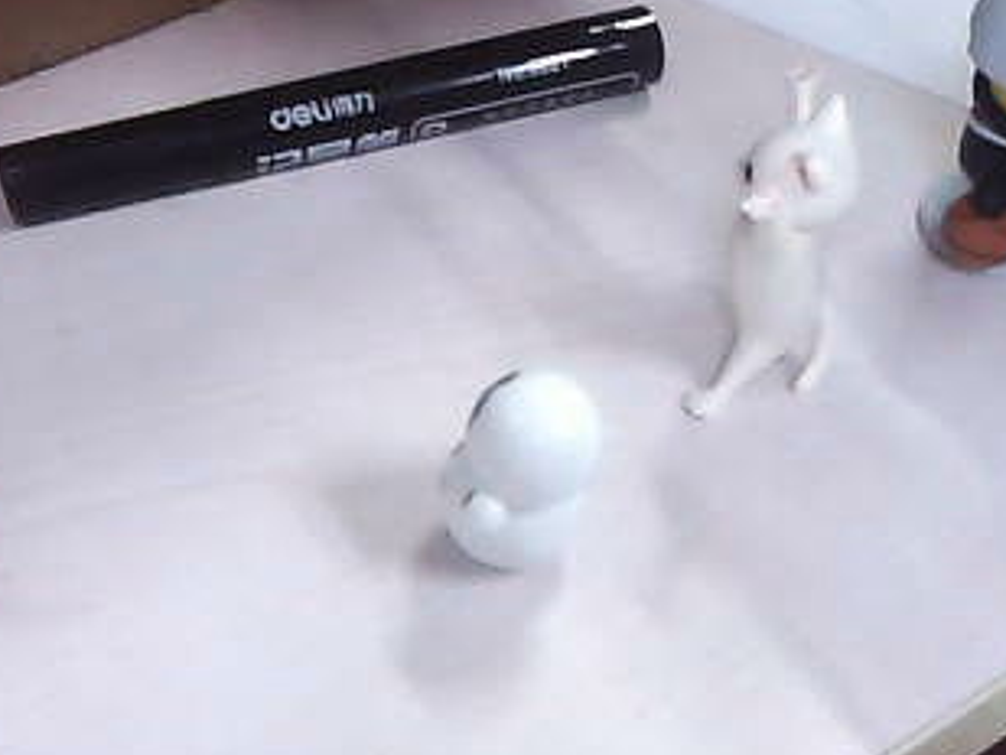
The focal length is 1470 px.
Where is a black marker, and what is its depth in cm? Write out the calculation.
Pixel: (333, 115)
Edges: (322, 76), (341, 162)
Size in the image = √((341 - 322)² + (162 - 76)²) = 88 px
Physical size ≈ 1.8 cm
Distance = focal length · physical size / size in the image = 1470 · 1.8 / 88 = 30.1 cm
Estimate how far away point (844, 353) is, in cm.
27.8
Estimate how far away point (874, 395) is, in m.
0.271
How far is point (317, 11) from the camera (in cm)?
34.2
